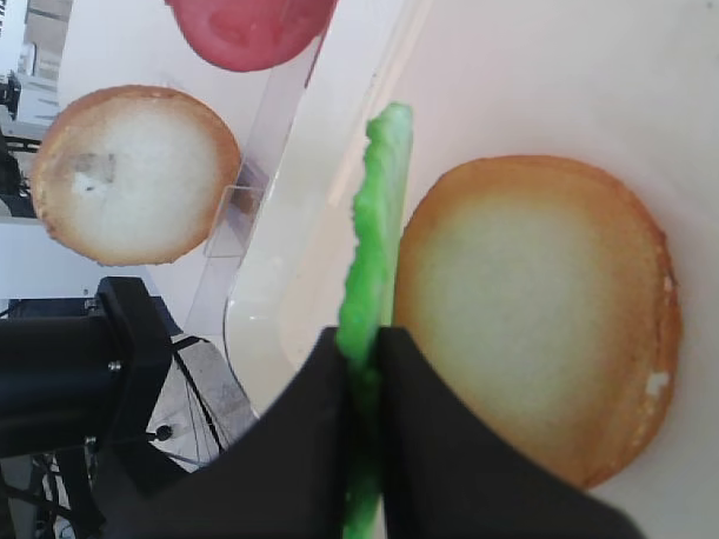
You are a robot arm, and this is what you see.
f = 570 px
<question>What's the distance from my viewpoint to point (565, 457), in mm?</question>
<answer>157 millimeters</answer>
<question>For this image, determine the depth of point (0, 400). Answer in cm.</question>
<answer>37.3 centimeters</answer>
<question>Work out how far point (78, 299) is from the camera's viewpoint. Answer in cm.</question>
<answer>91.7 centimeters</answer>
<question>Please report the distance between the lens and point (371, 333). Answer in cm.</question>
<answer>10.7 centimeters</answer>
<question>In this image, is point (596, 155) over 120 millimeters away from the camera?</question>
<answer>yes</answer>
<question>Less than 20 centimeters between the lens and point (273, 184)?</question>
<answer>no</answer>
